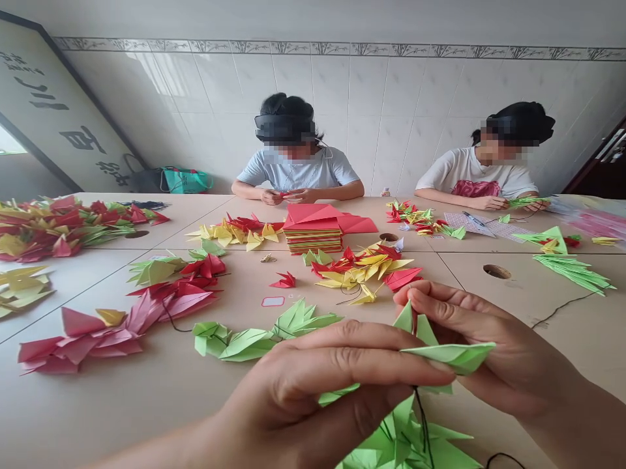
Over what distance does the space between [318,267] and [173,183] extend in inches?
82.75

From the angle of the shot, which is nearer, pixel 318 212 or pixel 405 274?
pixel 405 274

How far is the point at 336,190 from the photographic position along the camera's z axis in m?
0.829

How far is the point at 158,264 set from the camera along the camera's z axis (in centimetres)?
45.8

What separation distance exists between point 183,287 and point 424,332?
1.359ft

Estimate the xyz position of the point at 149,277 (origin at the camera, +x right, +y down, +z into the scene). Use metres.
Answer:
(-0.302, 0.107, 0.437)

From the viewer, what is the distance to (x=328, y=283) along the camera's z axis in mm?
392

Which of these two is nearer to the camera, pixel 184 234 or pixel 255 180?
pixel 184 234

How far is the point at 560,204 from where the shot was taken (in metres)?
0.683

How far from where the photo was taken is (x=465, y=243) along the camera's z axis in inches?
19.95

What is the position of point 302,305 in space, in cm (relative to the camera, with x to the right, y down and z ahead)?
(-1.4, 14.4, 32.0)

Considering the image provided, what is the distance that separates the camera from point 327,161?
908 millimetres

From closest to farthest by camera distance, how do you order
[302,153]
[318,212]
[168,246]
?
[318,212]
[168,246]
[302,153]

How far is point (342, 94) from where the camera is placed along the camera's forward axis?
4.757 ft

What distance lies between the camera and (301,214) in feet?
1.703

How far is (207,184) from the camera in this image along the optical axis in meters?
2.072

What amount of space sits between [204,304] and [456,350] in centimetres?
40.3

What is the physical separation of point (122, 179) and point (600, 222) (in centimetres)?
298.4

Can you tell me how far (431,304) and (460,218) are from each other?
0.708m

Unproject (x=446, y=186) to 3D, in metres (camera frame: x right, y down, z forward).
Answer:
(0.658, -0.311, 0.927)

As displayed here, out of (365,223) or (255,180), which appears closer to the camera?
(365,223)

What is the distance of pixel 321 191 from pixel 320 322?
621 mm

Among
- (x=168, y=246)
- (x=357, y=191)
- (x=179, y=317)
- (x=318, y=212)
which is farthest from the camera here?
(x=357, y=191)
